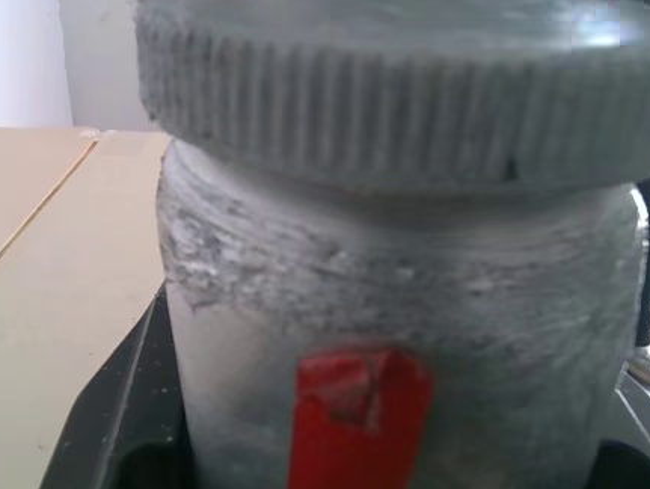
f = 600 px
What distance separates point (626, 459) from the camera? Its depth is about 64mm.
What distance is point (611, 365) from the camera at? It's roughly 63mm from the lens.
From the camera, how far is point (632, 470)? The depth is 64mm.
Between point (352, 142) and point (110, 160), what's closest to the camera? Closer: point (352, 142)
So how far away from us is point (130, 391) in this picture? About 62mm from the camera.
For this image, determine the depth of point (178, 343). Close to 60mm.
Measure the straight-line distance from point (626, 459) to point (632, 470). Looks like 1mm.
